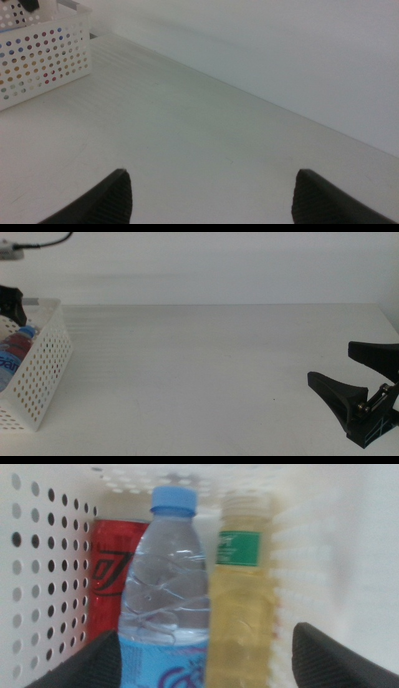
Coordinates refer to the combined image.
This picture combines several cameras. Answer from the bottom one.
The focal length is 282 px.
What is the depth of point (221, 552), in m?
0.244
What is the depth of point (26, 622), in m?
0.170
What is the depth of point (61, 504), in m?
0.195
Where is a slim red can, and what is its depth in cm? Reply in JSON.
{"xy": [107, 576], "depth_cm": 24.6}
